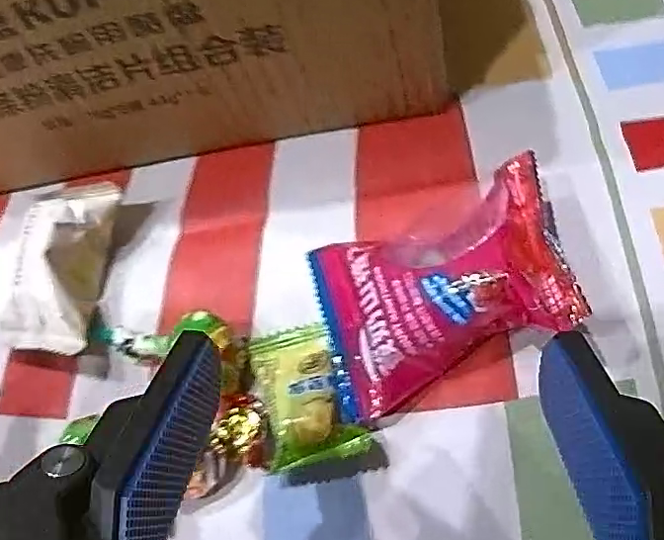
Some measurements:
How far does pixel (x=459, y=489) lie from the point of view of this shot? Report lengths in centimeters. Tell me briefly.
Around 15.6cm.
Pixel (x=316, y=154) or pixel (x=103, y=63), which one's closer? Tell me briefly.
Pixel (x=103, y=63), it seems.
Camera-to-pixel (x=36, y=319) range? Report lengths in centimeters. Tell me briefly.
Close to 19.7cm.
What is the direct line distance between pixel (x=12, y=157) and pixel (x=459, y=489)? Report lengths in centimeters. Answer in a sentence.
That's roughly 21.0cm.
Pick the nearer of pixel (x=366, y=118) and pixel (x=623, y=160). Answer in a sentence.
Pixel (x=623, y=160) sits closer.
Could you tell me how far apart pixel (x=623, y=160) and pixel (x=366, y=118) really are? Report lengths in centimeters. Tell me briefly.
Around 9.3cm.
